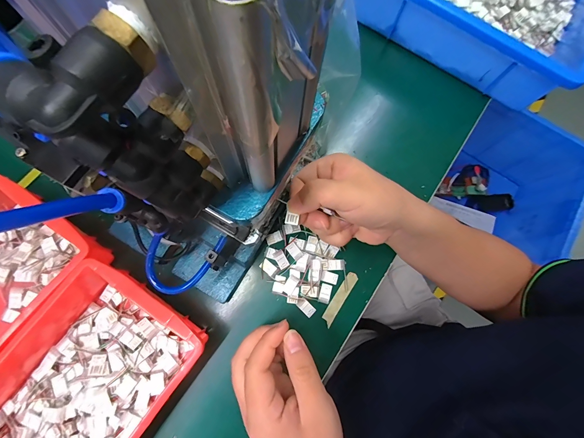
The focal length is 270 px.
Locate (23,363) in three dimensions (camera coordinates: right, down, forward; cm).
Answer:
(-24.7, 13.3, 25.3)

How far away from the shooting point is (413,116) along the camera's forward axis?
37.7 centimetres

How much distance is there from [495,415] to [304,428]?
16.2 centimetres

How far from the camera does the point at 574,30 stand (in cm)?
37.4

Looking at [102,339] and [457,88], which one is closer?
[102,339]

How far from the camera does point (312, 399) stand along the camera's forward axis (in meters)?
0.211

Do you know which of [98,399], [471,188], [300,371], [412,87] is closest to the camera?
[300,371]

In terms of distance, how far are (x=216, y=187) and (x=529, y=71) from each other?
0.378 m

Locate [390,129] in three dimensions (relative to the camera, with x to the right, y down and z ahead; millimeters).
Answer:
(131, -119, 364)

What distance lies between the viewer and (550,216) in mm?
694

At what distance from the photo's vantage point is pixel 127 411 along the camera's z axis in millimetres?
253

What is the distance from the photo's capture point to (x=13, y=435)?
0.241 m

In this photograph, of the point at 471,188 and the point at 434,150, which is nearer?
the point at 434,150

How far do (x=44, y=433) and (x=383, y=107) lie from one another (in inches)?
19.59

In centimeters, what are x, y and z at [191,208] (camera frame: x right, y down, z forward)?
(-4.6, -0.5, 12.5)

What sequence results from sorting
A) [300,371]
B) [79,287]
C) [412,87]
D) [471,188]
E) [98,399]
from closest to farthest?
[300,371], [98,399], [79,287], [412,87], [471,188]

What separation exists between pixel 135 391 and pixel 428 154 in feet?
1.369

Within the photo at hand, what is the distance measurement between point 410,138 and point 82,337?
432 millimetres

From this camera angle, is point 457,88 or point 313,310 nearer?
point 313,310

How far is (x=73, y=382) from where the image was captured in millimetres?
251

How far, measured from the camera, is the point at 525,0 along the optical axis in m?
0.365

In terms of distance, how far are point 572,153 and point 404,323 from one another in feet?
2.152

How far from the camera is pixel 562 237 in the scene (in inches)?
25.23
